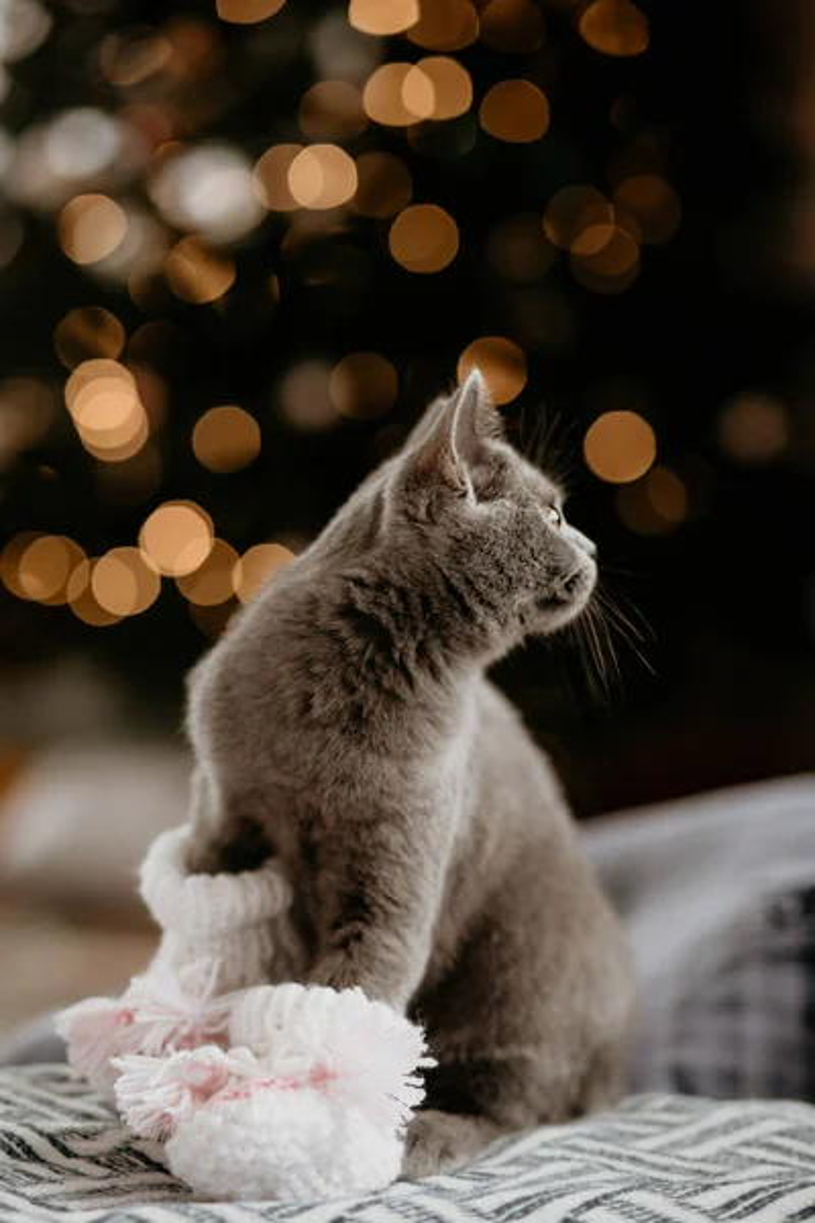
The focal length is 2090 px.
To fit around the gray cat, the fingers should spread 0.128 meters.
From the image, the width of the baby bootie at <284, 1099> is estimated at 0.070 meters.
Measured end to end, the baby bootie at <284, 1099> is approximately 0.102 meters.
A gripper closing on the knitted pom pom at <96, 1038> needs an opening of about 0.032 meters.
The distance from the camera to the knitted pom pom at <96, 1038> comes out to 0.771 meters.
